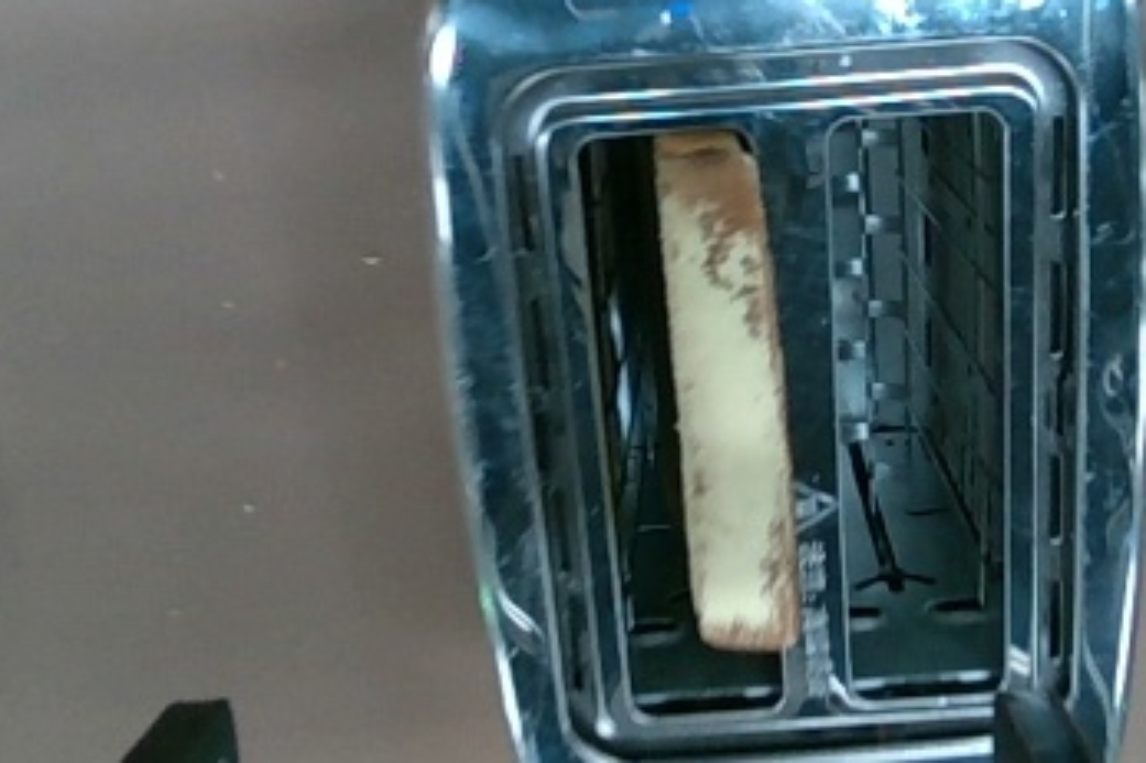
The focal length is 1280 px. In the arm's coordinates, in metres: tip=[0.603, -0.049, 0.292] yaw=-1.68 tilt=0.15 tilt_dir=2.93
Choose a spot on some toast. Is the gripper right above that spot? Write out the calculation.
Toast: pixel (728, 434)
Where the gripper would land: (658, 340)
Error right in the image ~ 0.016 m
Error up in the image ~ -0.011 m
Image right, in the arm's axes = (cos(yaw), sin(yaw)) = (cos(-1.68), sin(-1.68)) = (-0.109, -0.994)
Image up, in the arm's axes = (-sin(yaw), cos(yaw)) = (0.994, -0.109)
Move = error right * image right + error up * image up = 0.016 * (-0.109, -0.994) + (-0.011) * (0.994, -0.109) = (-0.013, -0.015) m
Target = tip + move = (0.603, -0.049) + (-0.013, -0.015) = (0.590, -0.064) m
Distance to move = sqrt((-0.013)**2 + (-0.015)**2) = 0.01985 m
Lined up (within 0.02 m)? 0.01985 < 0.02, so yes
